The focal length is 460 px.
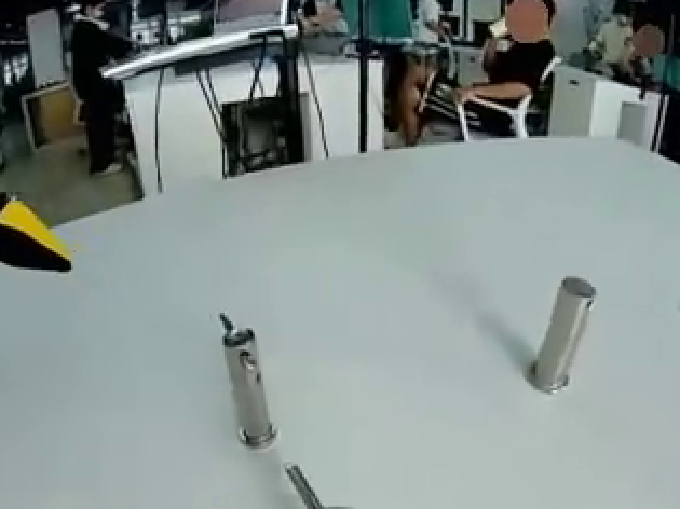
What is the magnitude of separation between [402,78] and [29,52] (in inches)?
162.19

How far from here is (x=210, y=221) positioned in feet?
1.452

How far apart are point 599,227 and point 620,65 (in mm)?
4071

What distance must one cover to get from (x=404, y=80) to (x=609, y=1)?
13.097ft

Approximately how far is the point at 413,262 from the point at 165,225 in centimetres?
25.0

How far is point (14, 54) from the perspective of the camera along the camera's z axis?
144.73 inches

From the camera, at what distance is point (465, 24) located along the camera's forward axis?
4.684 m

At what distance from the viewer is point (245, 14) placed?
67.4cm

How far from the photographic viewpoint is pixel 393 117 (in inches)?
91.90

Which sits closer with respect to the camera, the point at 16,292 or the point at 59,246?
the point at 59,246

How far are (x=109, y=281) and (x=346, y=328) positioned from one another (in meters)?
0.208

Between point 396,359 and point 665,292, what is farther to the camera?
point 665,292

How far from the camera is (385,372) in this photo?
0.825ft

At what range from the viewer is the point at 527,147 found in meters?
0.702

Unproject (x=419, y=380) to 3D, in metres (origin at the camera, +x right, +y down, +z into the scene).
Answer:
(0.045, 0.069, 0.246)

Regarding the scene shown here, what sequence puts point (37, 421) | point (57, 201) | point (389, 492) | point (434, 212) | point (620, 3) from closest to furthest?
point (389, 492) → point (37, 421) → point (434, 212) → point (57, 201) → point (620, 3)

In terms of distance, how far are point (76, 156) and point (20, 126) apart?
100.5 cm

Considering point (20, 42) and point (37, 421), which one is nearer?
point (37, 421)

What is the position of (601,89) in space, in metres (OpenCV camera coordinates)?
(1.869, -1.264, 2.782)

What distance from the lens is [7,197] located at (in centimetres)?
19.0

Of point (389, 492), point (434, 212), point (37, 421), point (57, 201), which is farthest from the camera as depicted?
point (57, 201)

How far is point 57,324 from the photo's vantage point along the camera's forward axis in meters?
0.298

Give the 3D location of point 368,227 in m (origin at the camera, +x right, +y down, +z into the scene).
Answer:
(0.026, -0.025, 0.418)
